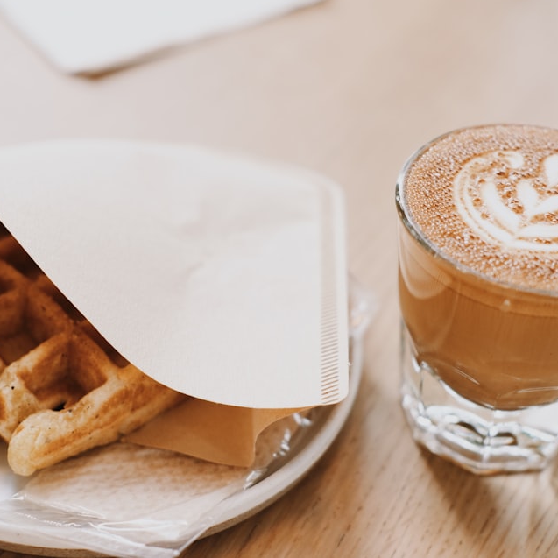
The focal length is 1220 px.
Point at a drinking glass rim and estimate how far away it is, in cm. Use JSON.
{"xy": [540, 292], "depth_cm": 32.6}
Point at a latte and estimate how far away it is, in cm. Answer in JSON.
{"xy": [526, 259], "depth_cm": 34.1}
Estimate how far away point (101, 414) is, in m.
0.360
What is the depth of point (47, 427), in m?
0.354
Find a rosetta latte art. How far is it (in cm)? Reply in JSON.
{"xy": [535, 203], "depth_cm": 36.1}
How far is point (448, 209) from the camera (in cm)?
35.9
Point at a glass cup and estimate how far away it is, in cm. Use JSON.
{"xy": [503, 326], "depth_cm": 34.0}
